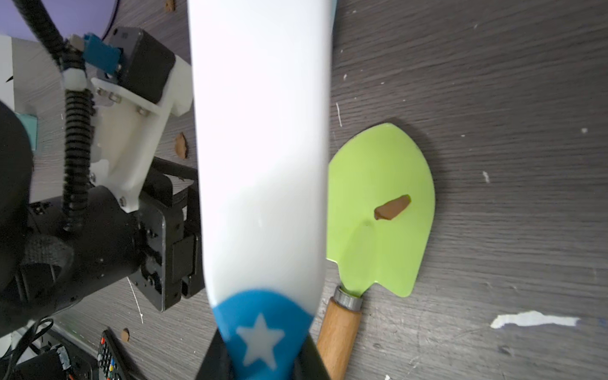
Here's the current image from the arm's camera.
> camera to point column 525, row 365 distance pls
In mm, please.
The camera is 171 mm from point column 525, row 365.
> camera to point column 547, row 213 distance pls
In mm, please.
The camera is 161 mm from point column 547, row 213.
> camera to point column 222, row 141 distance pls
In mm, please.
The camera is 64 mm from point column 222, row 141.
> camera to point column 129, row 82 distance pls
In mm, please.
The camera is 129 mm from point column 129, row 82.
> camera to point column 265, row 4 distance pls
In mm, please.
The camera is 57 mm from point column 265, row 4.
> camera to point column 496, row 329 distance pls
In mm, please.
The camera is 174 mm from point column 496, row 329.
